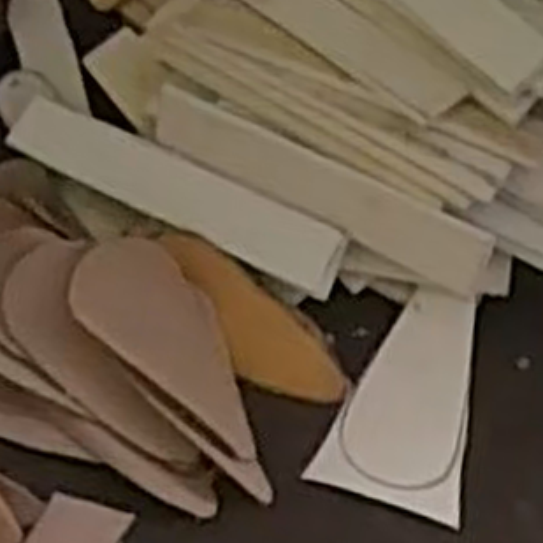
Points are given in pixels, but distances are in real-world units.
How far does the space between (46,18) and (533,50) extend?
15.7cm

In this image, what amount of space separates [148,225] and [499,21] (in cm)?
11.9

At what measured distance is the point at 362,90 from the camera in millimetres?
383

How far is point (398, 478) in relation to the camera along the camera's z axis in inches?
14.91

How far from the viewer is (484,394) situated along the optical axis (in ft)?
1.29

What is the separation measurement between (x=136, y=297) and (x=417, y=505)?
0.317ft

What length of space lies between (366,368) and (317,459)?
3.1cm

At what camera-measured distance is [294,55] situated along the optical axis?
1.283 feet

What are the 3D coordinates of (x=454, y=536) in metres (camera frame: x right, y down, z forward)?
(0.050, 0.072, 0.374)

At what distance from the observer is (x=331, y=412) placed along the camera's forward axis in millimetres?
386

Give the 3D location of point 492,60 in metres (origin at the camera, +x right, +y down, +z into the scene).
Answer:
(0.063, -0.060, 0.381)

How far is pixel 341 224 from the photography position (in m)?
0.39

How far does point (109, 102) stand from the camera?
425 millimetres

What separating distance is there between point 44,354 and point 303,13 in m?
0.12

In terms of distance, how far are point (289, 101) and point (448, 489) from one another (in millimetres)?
119

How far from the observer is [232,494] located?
1.220ft

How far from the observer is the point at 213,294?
0.39 m

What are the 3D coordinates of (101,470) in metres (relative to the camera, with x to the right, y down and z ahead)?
(-0.046, 0.053, 0.371)
